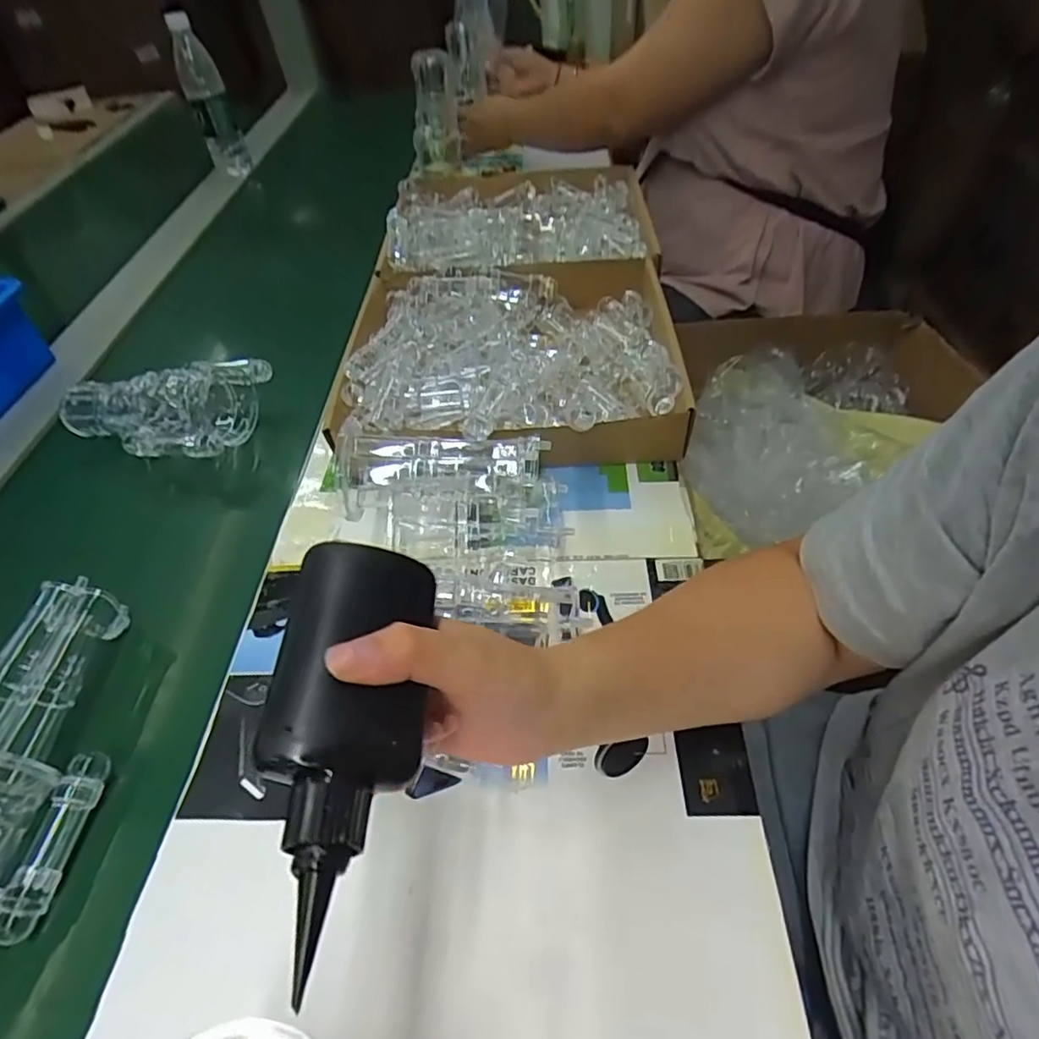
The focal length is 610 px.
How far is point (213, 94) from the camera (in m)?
1.036
